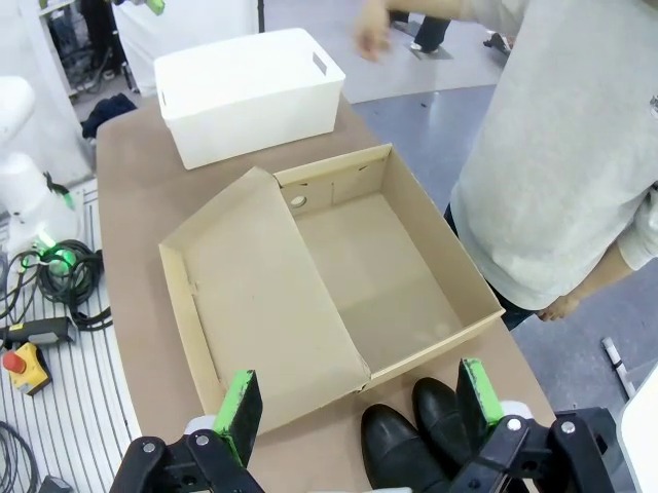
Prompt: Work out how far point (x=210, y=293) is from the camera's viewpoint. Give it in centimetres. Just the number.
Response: 55.0

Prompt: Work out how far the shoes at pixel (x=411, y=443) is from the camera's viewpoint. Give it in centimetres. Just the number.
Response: 43.7

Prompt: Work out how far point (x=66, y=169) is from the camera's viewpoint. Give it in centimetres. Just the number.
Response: 157.5

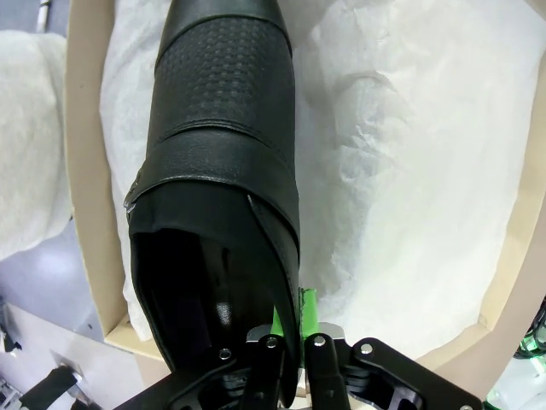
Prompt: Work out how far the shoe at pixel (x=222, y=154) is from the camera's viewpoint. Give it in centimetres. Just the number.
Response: 10.1

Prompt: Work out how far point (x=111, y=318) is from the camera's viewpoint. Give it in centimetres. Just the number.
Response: 25.9

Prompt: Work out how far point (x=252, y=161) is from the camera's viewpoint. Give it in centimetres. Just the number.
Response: 10.5

